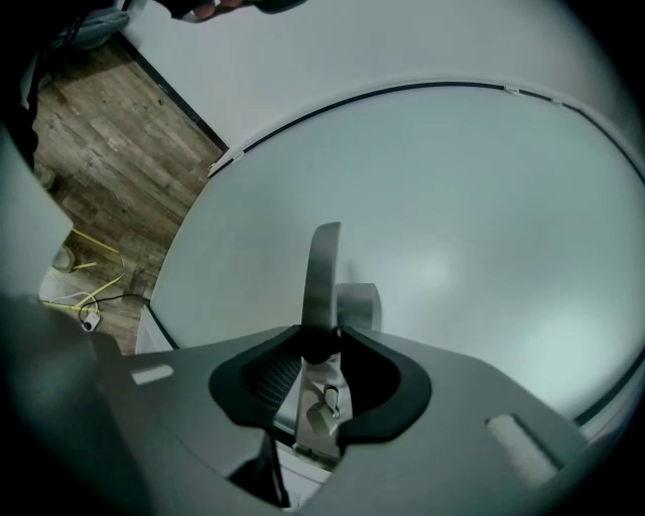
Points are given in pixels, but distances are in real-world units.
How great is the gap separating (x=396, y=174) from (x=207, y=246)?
0.508m

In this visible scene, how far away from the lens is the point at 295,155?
0.374m

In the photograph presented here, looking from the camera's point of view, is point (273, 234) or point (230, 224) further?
point (230, 224)

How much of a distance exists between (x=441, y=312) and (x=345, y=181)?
0.783 ft

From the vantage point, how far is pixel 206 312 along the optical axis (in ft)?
0.913

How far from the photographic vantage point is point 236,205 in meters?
0.406

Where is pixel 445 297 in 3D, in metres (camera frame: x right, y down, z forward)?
(0.127, 0.044, 0.129)

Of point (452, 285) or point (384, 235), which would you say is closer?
point (452, 285)

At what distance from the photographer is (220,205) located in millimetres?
473

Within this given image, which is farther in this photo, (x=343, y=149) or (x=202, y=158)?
(x=202, y=158)

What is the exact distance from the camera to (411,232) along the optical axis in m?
0.172

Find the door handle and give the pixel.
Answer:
(324, 271)

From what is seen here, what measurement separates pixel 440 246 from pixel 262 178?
454 mm

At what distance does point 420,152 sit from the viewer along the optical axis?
0.678 feet

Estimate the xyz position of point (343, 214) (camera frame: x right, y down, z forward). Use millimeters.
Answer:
(30, -62, 226)

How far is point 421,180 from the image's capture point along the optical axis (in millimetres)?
190

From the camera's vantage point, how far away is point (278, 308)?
0.209 metres

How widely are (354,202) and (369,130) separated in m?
0.227
